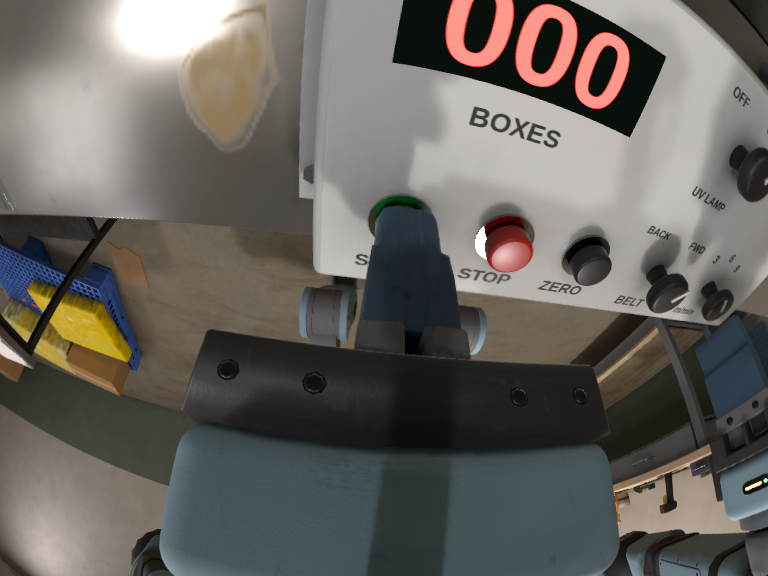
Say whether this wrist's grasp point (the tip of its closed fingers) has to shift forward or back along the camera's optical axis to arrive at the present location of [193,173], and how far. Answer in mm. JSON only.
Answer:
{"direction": "forward", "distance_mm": 59}

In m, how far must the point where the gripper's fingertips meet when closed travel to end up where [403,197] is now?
0.021

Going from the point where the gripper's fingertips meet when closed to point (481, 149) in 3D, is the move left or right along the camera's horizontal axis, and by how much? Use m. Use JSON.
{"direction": "right", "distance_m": 0.031}

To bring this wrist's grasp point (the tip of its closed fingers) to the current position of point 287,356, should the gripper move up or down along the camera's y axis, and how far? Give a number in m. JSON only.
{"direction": "down", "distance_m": 0.030}

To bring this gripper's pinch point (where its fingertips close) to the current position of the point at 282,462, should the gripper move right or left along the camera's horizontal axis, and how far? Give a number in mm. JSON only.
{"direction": "left", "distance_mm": 24}

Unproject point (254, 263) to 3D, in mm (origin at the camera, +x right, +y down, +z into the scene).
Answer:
(-547, -104, 1337)

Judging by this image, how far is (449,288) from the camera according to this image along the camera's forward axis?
9.2 centimetres

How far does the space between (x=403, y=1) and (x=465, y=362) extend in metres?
0.105

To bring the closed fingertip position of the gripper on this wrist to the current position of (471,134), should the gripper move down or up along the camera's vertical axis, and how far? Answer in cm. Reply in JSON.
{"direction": "up", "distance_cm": 4.1}

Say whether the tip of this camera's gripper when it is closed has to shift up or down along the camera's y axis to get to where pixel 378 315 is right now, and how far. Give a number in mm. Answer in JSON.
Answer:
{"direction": "down", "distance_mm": 23}

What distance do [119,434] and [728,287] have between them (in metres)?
4.586

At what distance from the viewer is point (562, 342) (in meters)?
1.744

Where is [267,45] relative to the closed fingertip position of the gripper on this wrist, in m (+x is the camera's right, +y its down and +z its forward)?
(-0.066, -0.107, 0.002)

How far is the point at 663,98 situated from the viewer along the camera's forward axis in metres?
0.085

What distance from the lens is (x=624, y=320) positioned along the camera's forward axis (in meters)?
1.576

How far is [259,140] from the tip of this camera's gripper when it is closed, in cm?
11.5

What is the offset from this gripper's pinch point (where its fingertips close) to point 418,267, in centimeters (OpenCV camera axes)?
(0.4, 1.0, -3.3)

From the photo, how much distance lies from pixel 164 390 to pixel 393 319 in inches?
139.54

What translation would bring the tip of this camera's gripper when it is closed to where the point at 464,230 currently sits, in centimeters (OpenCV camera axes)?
(3.0, -1.0, 1.7)

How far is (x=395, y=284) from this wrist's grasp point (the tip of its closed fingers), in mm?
43
